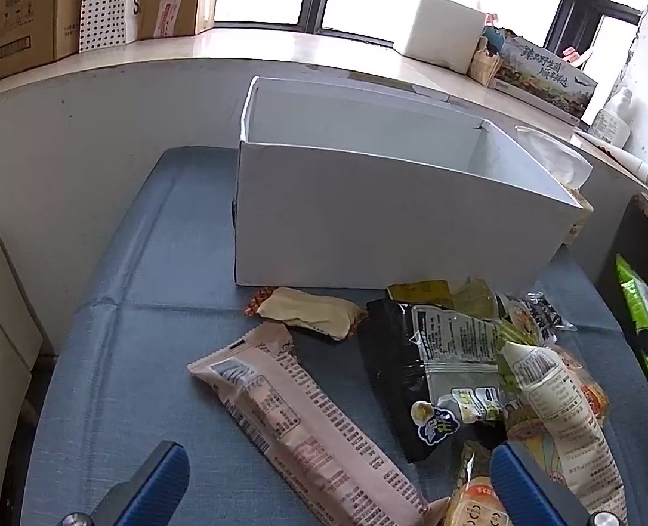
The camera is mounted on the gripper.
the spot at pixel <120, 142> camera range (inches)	18.0
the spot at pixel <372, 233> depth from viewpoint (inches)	10.5
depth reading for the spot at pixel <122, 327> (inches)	9.3
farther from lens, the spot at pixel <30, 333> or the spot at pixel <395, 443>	spot at pixel <30, 333>
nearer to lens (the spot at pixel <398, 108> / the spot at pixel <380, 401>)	spot at pixel <380, 401>
